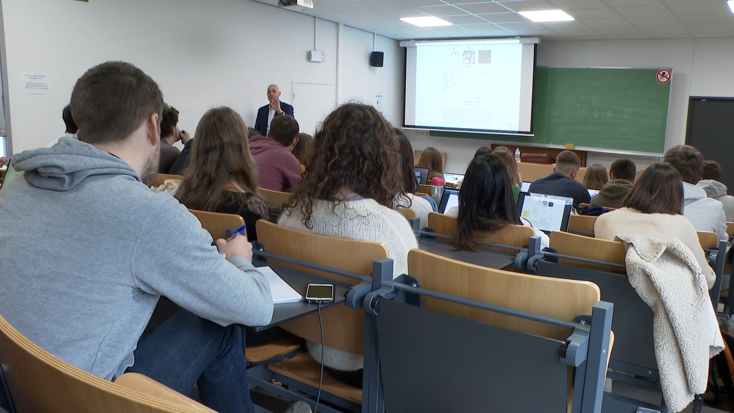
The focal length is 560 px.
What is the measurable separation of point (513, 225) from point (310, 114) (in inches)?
230

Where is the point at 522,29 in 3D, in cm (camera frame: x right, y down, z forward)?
(222, -252, 793)

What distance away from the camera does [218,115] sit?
9.14 ft

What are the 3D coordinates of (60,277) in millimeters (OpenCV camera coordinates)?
(-593, 137, 1075)

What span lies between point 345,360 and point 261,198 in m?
1.15

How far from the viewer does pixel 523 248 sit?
88.4 inches

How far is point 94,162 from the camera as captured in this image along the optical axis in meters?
1.10

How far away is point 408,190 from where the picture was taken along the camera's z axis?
330cm

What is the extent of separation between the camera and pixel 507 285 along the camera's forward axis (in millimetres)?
1348

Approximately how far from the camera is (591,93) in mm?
8602

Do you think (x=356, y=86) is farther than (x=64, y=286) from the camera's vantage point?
Yes

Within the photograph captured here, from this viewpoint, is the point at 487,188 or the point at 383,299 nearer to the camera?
the point at 383,299

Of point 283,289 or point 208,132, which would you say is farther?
point 208,132

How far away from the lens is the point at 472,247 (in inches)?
92.4

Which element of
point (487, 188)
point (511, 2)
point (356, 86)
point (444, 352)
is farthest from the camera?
point (356, 86)

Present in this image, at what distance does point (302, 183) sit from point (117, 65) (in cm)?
83

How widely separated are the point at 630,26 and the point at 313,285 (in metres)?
7.25

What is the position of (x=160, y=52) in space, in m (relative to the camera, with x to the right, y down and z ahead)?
(-2.15, -1.60, 5.78)

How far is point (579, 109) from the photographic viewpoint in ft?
28.5

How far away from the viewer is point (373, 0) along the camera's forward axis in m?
6.29

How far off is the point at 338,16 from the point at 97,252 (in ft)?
22.7

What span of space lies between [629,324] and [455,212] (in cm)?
93

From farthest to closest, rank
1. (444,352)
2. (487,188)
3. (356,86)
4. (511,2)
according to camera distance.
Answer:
(356,86) > (511,2) > (487,188) > (444,352)
